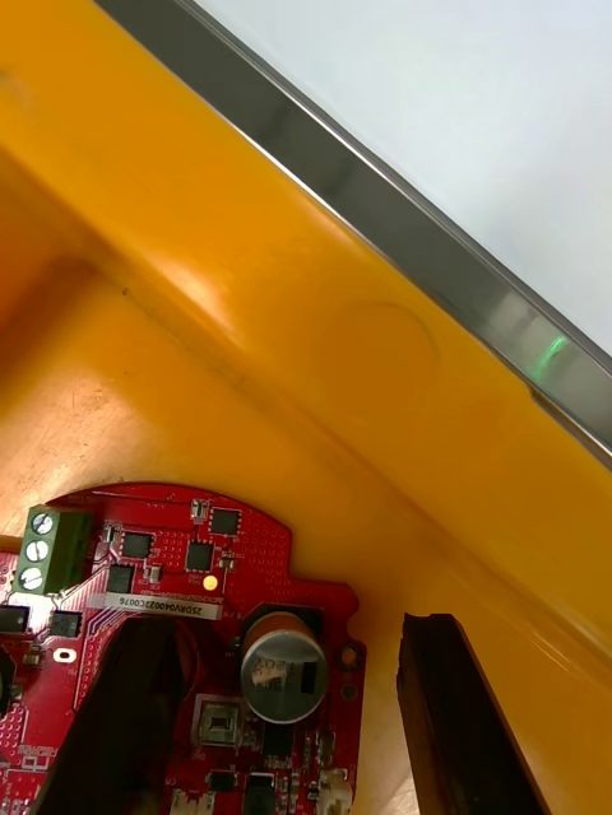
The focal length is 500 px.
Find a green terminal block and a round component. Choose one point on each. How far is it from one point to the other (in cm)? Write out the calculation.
Green terminal block: pixel (54, 550), depth ≈ 9.6 cm
Round component: pixel (283, 669), depth ≈ 9.0 cm
Offset in the image plane ≈ 4.9 cm
Depth offset = 9.6 − 9.0 = 0.6 cm
Distance = √(offset in the image plane² + depth offset²) = √(4.9² + 0.6²) = 4.9 cm
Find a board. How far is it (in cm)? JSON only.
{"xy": [211, 564], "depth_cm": 10.8}
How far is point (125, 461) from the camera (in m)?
0.110
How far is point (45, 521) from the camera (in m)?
0.096
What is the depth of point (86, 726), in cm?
7.3
